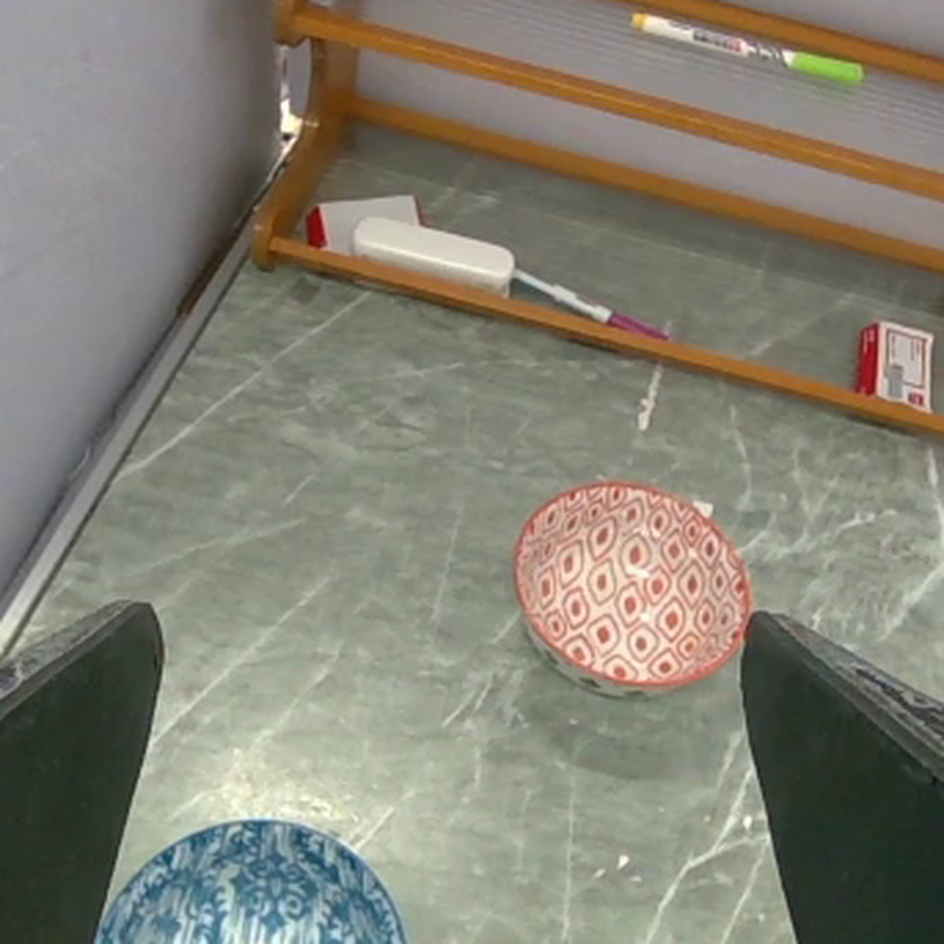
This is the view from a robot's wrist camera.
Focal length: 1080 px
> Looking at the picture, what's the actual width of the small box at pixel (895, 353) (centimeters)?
The estimated width of the small box at pixel (895, 353) is 4.7 centimeters.
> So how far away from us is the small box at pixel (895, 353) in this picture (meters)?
The camera is separated from the small box at pixel (895, 353) by 0.703 meters.
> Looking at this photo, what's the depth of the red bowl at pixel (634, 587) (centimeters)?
From the lens, the red bowl at pixel (634, 587) is about 57.7 centimeters away.
